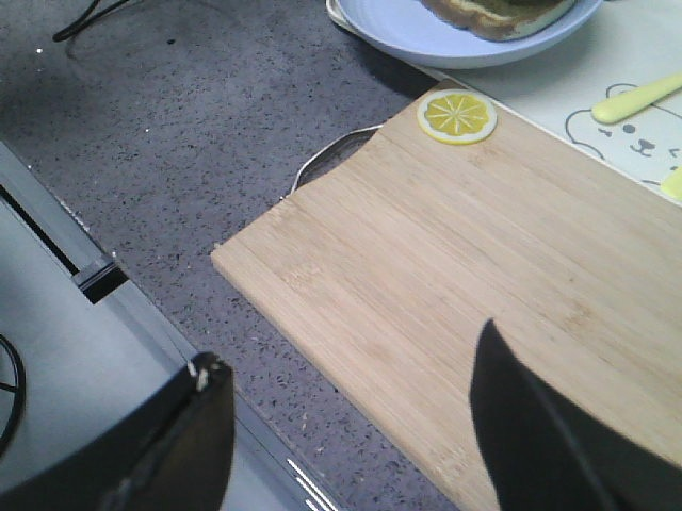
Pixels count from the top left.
Q1. From the wrist cam's point of view, where is the bread at column 496, row 20 relative to the gripper's aim, horizontally and vertically?
A1. The offset is 121 mm right and 89 mm up.

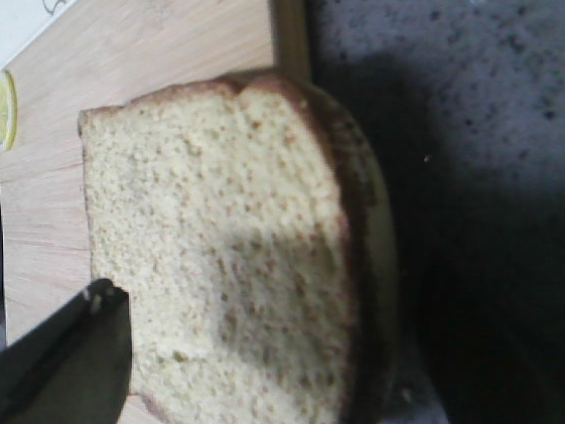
Q2. From the wrist cam's point of view, where is the white tray at column 6, row 0 relative to the gripper's aim, horizontally and vertically?
A2. The offset is 210 mm left and 62 mm up.

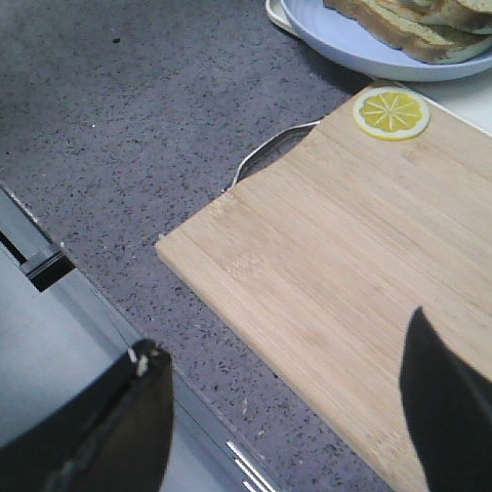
Q3. From the wrist cam's point of view, where is the bread at column 473, row 15 relative to the gripper's aim, horizontally and vertically?
A3. The offset is 150 mm right and 91 mm up.

